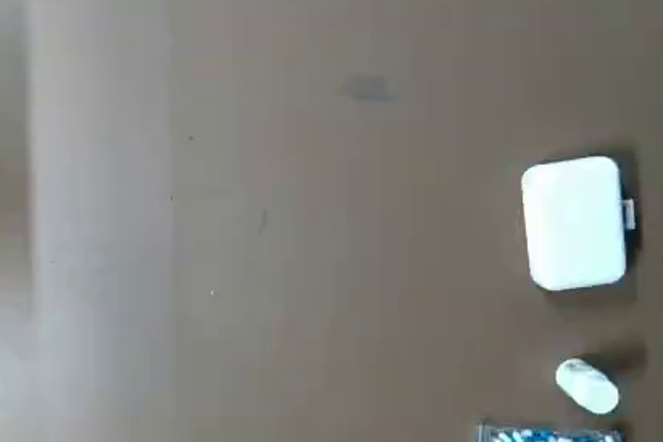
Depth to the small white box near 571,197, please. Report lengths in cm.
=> approximately 51.4 cm
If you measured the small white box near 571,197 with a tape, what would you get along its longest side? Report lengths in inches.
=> approximately 4.2 in
